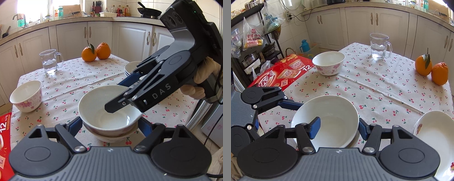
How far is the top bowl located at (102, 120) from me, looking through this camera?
About 0.180 meters.
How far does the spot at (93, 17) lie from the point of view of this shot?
About 0.975 meters.
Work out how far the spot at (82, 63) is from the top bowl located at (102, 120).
About 0.395 meters.
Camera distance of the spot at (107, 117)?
About 0.184 meters.
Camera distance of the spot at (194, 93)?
About 0.119 meters.
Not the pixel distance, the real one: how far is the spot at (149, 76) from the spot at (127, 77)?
About 0.083 meters.
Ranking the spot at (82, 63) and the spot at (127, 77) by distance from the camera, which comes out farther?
The spot at (82, 63).
